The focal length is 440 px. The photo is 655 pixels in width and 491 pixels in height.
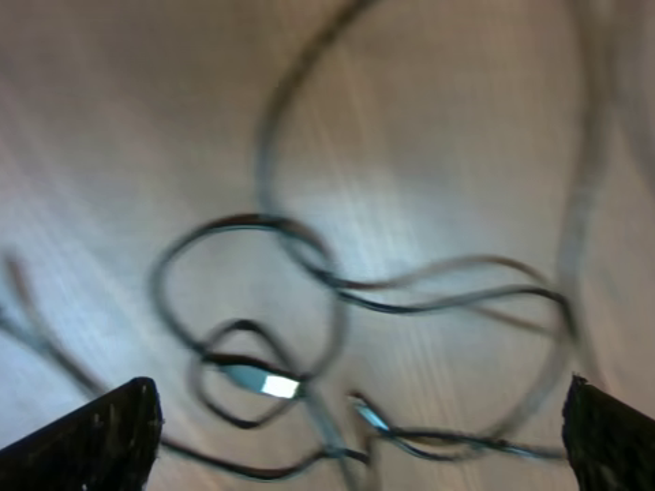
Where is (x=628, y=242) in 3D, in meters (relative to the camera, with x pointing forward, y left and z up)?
(0.277, -0.200, 0.002)

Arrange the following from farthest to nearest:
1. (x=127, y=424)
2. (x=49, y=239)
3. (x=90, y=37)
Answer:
(x=49, y=239) > (x=90, y=37) > (x=127, y=424)

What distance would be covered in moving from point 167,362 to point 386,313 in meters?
0.138

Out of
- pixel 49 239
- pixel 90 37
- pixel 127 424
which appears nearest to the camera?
pixel 127 424

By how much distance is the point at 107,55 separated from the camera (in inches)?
9.10

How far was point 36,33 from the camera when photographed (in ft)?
0.744

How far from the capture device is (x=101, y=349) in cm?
27.4

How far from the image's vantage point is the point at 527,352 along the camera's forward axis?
295 millimetres

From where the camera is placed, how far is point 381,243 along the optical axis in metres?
0.267

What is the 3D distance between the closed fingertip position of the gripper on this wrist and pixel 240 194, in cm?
18.0

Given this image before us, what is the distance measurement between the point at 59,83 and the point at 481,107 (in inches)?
8.77

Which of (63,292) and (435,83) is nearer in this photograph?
(435,83)

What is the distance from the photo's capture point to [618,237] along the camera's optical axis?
27.5 centimetres

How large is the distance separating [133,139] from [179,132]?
2.4 centimetres

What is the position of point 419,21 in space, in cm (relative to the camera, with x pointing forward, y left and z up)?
(23.4, -5.0, 12.1)

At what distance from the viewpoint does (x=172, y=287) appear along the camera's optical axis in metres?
0.266

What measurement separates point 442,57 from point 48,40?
7.87 inches

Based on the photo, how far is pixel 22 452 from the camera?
0.066 metres

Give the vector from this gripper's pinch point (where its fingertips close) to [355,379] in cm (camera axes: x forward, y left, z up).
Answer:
(19.7, -1.1, -5.5)

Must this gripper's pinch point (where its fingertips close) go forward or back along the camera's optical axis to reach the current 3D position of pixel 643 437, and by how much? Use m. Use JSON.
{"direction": "back", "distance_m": 0.030}

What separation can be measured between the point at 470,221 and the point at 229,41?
16.8 centimetres

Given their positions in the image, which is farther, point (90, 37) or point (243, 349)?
point (243, 349)

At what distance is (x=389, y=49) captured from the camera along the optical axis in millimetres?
237

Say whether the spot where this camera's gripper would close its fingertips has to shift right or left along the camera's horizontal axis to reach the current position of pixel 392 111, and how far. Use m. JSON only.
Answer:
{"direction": "right", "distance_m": 0.029}

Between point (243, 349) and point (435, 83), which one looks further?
point (243, 349)

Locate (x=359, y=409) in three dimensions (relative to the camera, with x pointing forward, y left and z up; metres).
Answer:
(0.298, -0.022, -0.111)

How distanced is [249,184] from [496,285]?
6.55 inches
